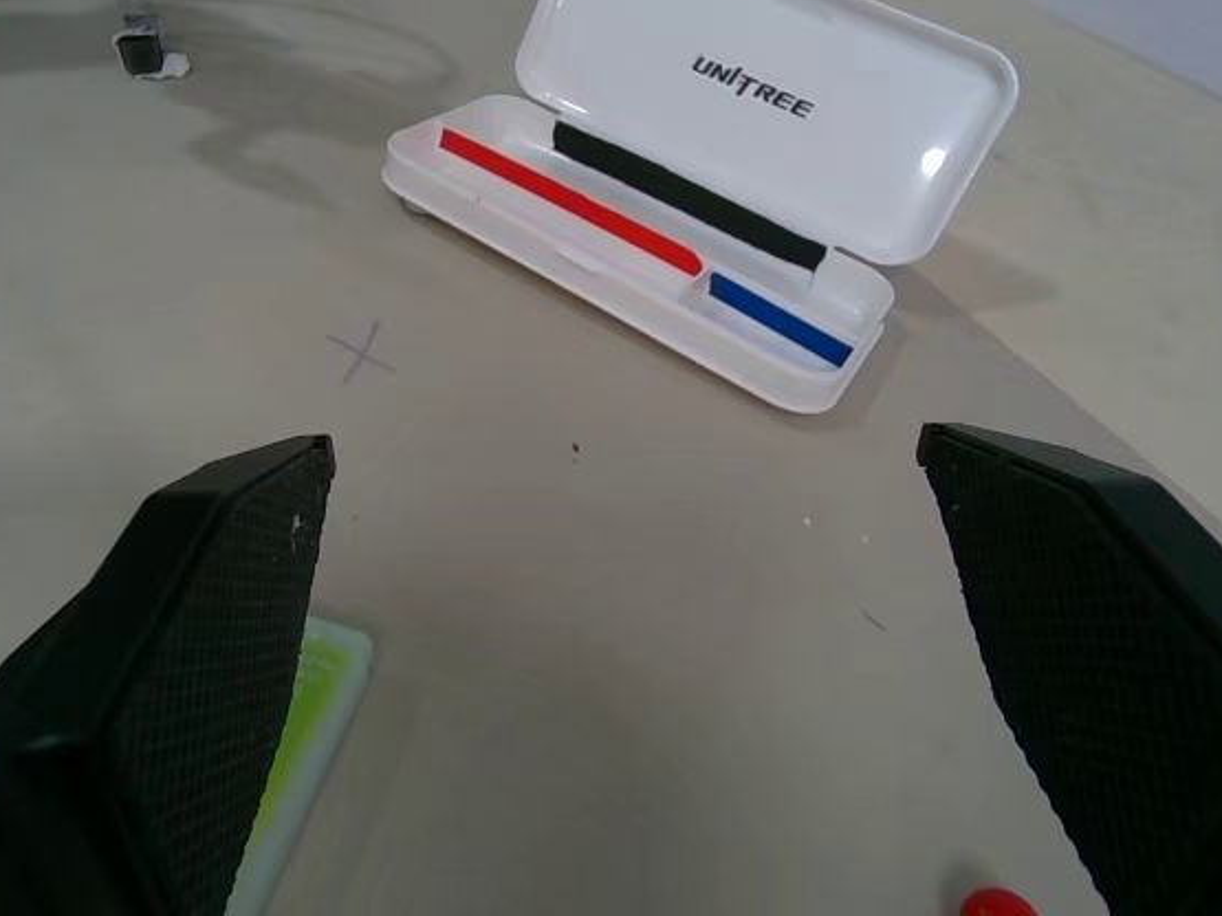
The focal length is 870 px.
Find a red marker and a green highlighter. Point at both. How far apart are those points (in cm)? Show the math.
Red marker: pixel (487, 157), depth ≈ 35.6 cm
Green highlighter: pixel (335, 661), depth ≈ 20.5 cm
Difference in the image plane ≈ 16.1 cm
Depth difference = 35.6 − 20.5 = 15.1 cm
Total distance = √(difference in the image plane² + depth difference²) = √(16.1² + 15.1²) = 22.1 cm
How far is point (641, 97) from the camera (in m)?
0.362
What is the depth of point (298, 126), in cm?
37.7
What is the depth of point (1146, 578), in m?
0.065
